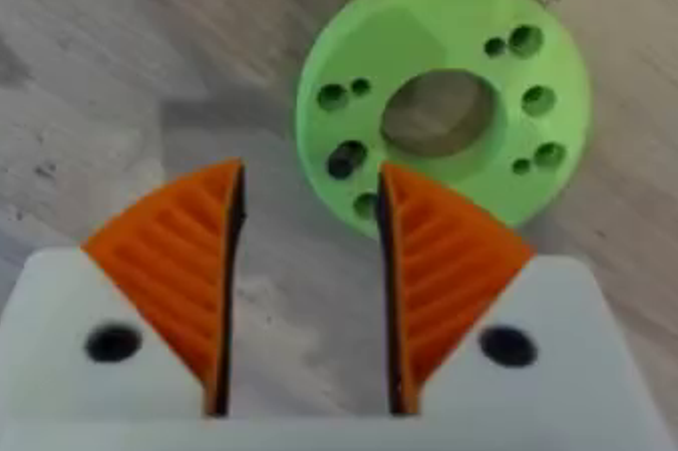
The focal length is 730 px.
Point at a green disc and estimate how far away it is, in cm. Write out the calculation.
Pixel: (448, 19)
Endpoints: (297, 108), (588, 92)
Apparent size = sqrt((588 - 297)^2 + (108 - 92)^2) = 291 px
True size ≈ 8.6 cm
Distance from the camera = focal length * true size / apparent size = 730 * 8.6 / 291 = 21.6 cm
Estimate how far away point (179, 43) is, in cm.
23.1
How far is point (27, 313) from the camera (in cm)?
13.7
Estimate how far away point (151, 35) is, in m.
0.23
